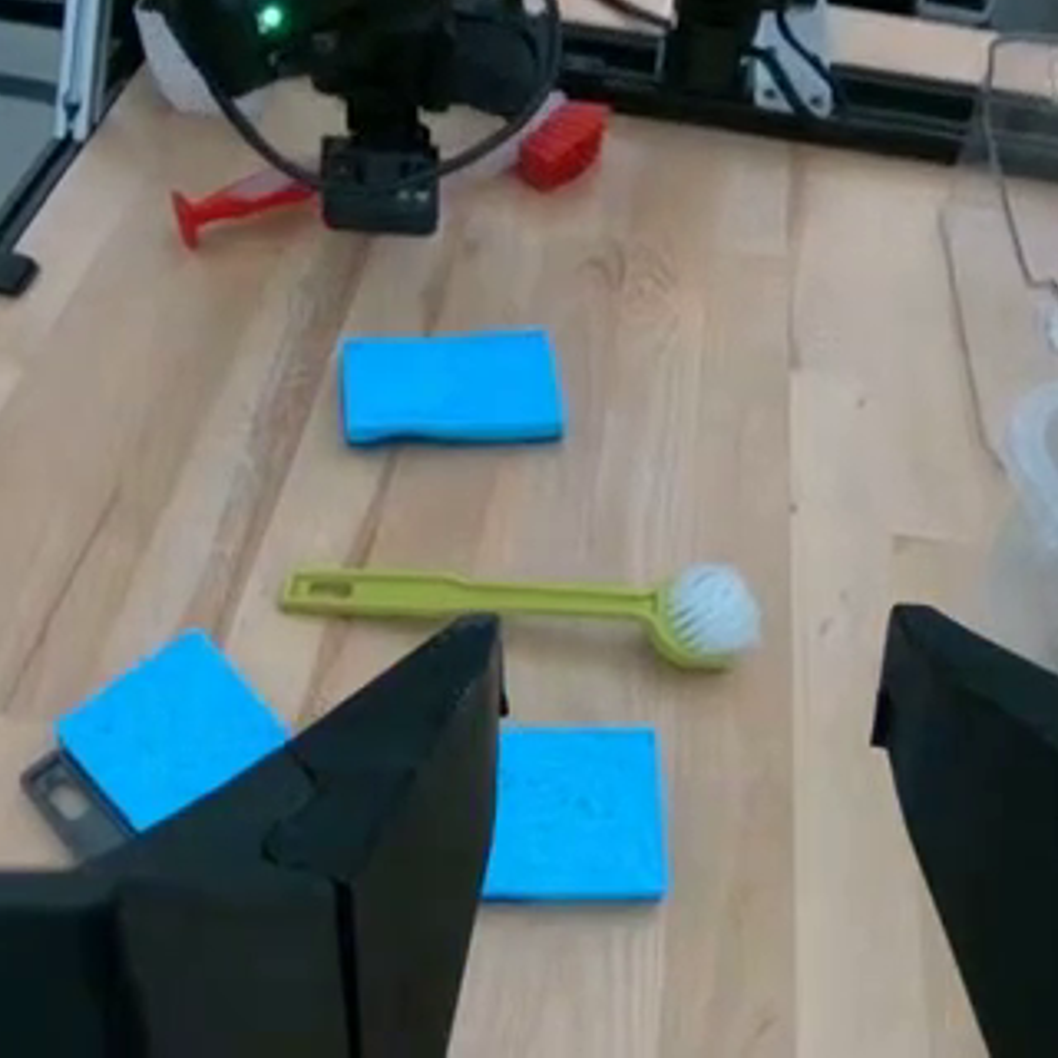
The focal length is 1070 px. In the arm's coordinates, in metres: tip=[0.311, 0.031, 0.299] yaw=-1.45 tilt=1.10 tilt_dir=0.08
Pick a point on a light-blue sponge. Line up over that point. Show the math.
Light-blue sponge: pixel (454, 385)
Where the gripper would land: below the image
Offset right in the image ≈ -0.052 m
Offset up in the image ≈ 0.317 m
Image right, in the arm's axes = (cos(yaw), sin(yaw)) = (cos(-1.45), sin(-1.45)) = (0.121, -0.993)
Image up, in the arm's axes = (-sin(yaw), cos(yaw)) = (0.993, 0.121)
Move = offset right · image right + offset up · image up = -0.052 · (0.121, -0.993) + 0.317 · (0.993, 0.121) = (0.308, 0.090) m
Target = tip + move = (0.311, 0.031) + (0.308, 0.090) = (0.619, 0.121) m
Distance to move = √(0.308² + 0.090²) = 0.321 m
Lined up before moving (within 0.02 m)? 0.321 ≥ 0.02, so no
